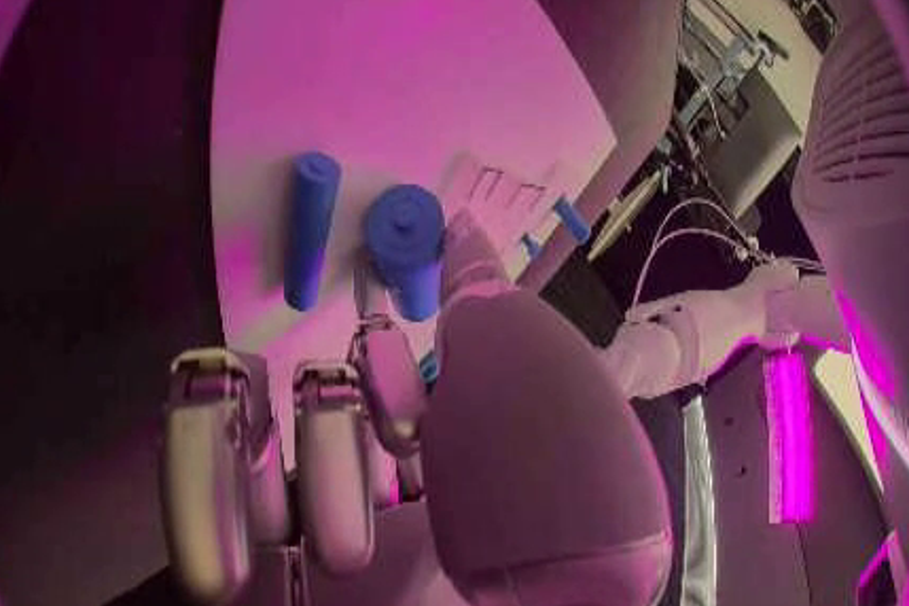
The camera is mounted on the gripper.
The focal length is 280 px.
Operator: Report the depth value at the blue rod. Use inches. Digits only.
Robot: 3.1
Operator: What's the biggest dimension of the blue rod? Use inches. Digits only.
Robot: 1.9
